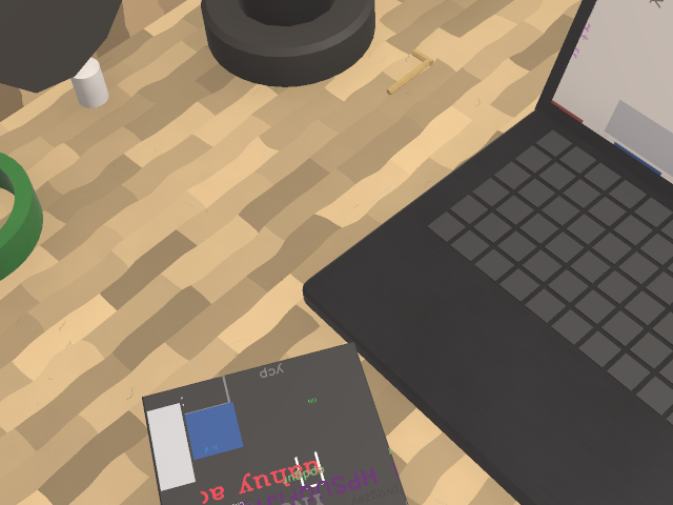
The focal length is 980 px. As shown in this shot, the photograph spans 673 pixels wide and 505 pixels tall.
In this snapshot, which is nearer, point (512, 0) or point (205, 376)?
point (205, 376)

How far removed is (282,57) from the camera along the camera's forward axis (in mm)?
643

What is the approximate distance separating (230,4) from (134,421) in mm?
299

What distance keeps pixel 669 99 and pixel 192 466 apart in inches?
13.47

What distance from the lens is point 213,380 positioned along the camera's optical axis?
1.458ft

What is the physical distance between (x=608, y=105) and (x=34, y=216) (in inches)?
13.89

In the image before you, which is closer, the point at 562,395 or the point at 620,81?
the point at 562,395

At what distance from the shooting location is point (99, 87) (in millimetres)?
657

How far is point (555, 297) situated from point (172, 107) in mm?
287

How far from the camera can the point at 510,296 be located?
548 millimetres

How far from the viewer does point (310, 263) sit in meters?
0.582

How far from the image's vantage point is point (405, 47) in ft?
2.259

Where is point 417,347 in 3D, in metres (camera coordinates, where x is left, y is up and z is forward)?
(-0.044, -0.051, 0.531)

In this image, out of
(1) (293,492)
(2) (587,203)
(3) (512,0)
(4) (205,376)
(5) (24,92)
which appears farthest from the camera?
(5) (24,92)

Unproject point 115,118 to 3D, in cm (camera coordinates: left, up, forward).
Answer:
(14.9, 9.0, 66.0)

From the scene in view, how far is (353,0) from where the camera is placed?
667 millimetres

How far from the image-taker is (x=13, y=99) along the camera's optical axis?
0.954 m
